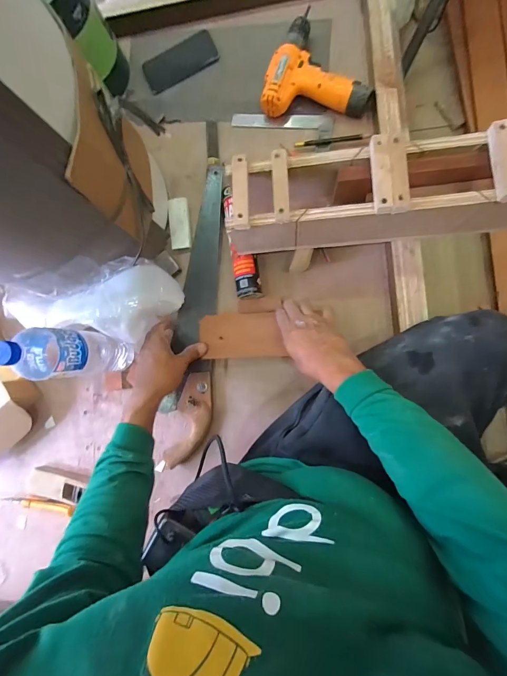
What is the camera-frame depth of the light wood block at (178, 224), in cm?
65.7
